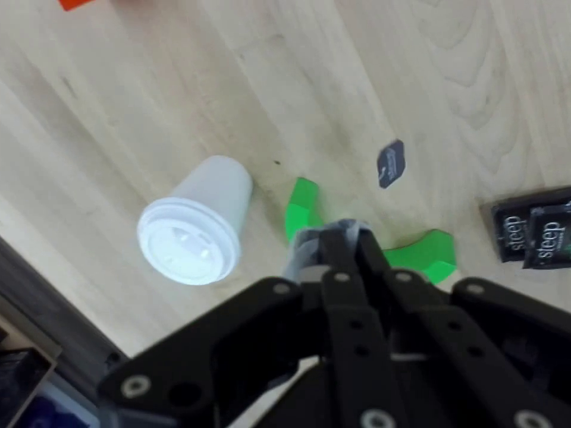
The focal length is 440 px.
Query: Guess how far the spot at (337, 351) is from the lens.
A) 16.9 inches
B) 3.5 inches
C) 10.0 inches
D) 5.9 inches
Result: B
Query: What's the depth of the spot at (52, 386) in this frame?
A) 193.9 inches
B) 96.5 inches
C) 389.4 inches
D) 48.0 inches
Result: B
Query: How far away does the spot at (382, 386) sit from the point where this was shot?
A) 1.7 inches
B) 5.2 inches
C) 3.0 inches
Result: C
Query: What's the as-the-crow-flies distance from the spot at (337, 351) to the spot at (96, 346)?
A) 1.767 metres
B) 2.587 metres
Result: B
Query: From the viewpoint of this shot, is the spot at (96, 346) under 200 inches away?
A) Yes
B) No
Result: A
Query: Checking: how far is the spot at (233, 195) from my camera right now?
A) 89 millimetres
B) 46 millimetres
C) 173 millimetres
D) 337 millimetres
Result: D
